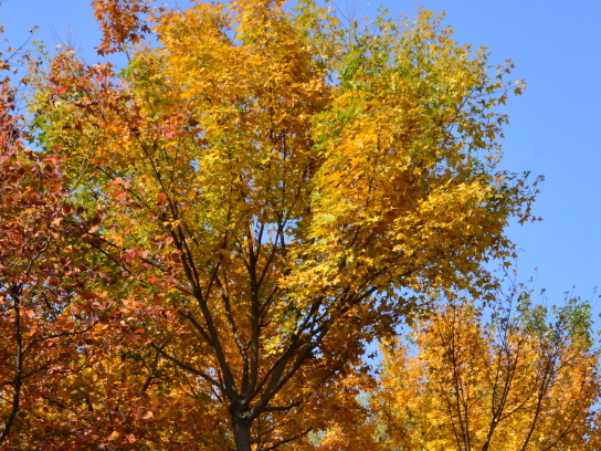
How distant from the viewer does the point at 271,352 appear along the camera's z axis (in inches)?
459

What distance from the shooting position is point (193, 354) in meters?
14.0

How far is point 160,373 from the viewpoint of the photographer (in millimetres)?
13014

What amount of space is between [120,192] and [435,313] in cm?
796

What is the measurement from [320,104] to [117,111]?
2923 mm

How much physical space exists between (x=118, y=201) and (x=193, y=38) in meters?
2.99

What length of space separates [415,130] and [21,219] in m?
5.78

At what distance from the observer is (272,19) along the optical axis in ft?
39.4

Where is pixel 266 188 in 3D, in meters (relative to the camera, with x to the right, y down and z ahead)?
(-0.47, -0.51, 11.34)

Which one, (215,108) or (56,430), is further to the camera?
(215,108)

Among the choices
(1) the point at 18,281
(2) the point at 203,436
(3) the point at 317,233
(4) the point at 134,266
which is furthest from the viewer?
(2) the point at 203,436

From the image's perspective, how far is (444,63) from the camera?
11.7 meters

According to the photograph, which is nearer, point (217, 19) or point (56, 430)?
point (56, 430)

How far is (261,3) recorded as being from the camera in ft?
39.6

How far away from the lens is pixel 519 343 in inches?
578

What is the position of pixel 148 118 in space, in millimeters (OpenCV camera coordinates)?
(-2099, -1471, 11325)

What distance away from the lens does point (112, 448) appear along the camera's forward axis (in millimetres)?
8143

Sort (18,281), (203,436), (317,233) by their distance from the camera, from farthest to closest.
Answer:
(203,436), (317,233), (18,281)

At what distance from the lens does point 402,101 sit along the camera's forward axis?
11250 mm

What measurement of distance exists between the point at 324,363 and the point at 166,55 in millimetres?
5359

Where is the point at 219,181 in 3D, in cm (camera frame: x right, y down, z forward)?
(-109, -59, 1100)

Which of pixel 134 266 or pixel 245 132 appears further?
pixel 245 132

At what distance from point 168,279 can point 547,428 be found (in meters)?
11.0
